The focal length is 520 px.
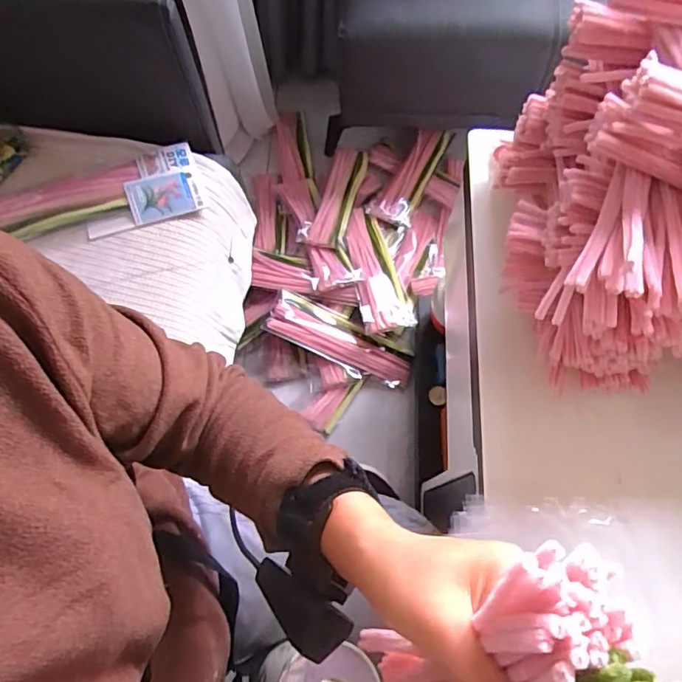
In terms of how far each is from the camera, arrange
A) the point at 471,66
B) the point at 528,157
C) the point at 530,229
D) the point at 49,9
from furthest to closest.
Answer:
the point at 471,66 → the point at 49,9 → the point at 528,157 → the point at 530,229

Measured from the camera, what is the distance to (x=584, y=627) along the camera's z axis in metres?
0.168

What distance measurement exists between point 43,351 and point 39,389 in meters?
0.018

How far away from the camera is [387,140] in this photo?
1274mm

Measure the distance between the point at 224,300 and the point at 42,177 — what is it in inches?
12.63

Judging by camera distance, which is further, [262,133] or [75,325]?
[262,133]

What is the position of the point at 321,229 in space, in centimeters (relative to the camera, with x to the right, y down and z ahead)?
(-4.0, -22.6, 105.3)

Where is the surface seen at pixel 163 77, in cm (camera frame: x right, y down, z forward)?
(-25.1, -37.3, 73.0)

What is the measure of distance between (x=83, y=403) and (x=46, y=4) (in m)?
0.672

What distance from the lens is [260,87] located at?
3.703 feet

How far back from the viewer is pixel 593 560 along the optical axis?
0.177 m

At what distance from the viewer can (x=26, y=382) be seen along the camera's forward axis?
242 mm

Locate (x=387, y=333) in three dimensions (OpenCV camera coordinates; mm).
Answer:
(95, -14, 1064)

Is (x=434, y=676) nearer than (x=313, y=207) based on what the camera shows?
Yes

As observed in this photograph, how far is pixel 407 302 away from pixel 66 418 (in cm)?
85.9

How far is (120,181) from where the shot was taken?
747 mm

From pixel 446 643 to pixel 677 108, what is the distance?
0.357 meters

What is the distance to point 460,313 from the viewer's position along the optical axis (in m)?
1.000

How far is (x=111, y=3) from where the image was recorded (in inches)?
24.83

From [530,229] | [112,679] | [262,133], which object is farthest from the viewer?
[262,133]

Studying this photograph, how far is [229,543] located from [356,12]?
103.0cm

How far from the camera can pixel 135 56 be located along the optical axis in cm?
70.8

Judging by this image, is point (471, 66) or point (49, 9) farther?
point (471, 66)
